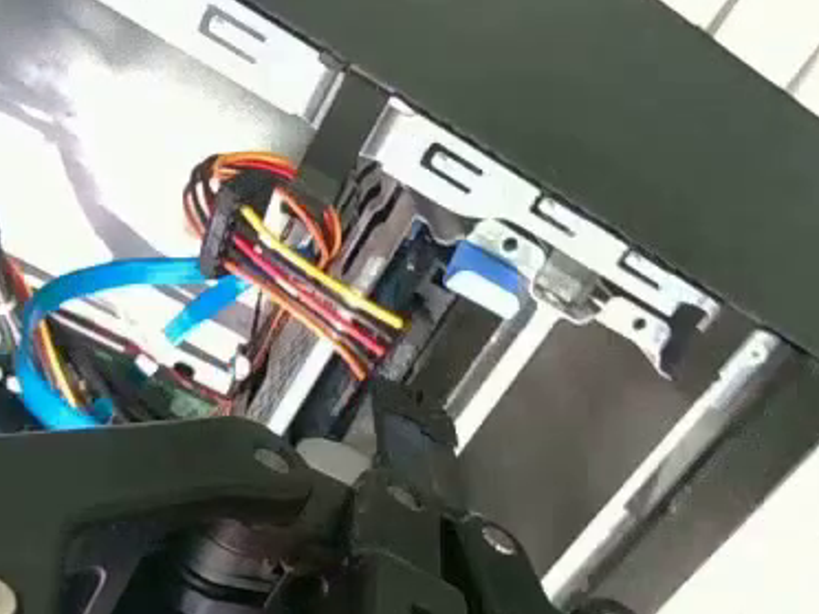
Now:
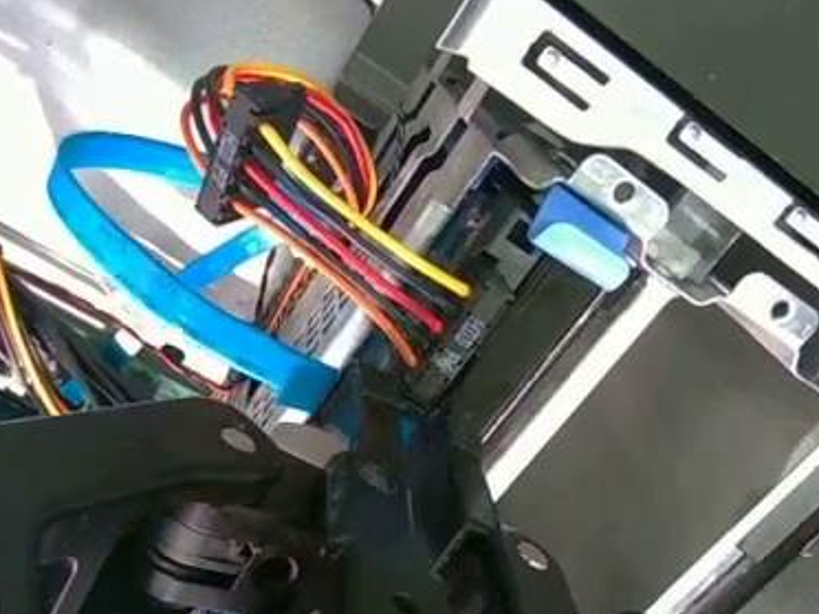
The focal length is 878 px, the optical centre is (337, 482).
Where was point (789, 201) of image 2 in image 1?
[625, 248]
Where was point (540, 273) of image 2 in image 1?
[456, 307]
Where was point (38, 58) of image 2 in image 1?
[60, 128]
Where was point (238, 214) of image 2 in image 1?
[228, 271]
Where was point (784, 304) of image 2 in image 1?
[642, 320]
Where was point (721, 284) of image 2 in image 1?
[598, 304]
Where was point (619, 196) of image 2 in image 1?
[507, 248]
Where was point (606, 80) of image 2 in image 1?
[481, 172]
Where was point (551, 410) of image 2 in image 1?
[475, 408]
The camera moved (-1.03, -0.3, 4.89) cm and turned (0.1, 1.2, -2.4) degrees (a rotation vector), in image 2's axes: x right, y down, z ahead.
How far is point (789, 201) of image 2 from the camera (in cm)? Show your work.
Match in image 1: (625, 248)
Lens distortion: small
With the camera's turn undone = (625, 248) rotated by (-0.1, -1.2, 2.4) degrees = (614, 263)
Parallax in x = 614 - 789 = -175 px
Pixels from centre = 614 - 337 = 277 px
Depth = (focal length × move right - pixels from centre × move ahead) / parallax = (878 × (-1.03) - 277 × 4.89) / (-175) = (-904.34 - 1354.53) / (-175) = -2258.87 / (-175) = 12.9 cm
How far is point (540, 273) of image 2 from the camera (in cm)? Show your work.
Match in image 1: (456, 307)
Lens distortion: small
With the camera's turn undone = (456, 307) rotated by (-0.1, -1.2, 2.4) degrees = (444, 314)
Parallax in x = 444 - 540 = -96 px
Pixels from centre = 444 - 337 = 107 px
Depth = (focal length × move right - pixels from centre × move ahead) / parallax = (878 × (-1.03) - 107 × 4.89) / (-96) = (-904.34 - 523.23) / (-96) = -1427.57 / (-96) = 14.9 cm
